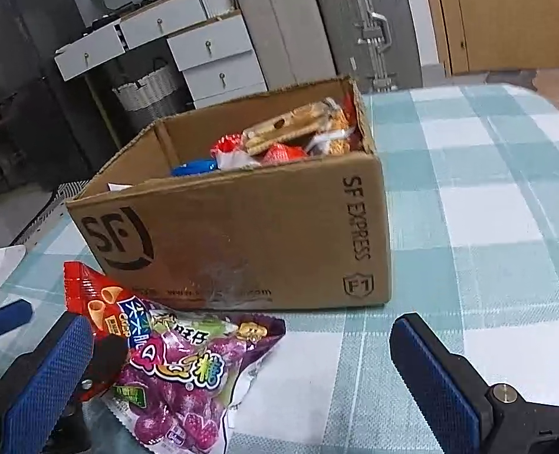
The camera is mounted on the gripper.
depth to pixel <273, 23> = 4.5 ft
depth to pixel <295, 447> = 0.6 ft
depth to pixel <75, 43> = 4.9 ft
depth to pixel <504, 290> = 0.7 ft
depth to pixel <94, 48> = 5.0 ft
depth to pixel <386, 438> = 0.5 ft
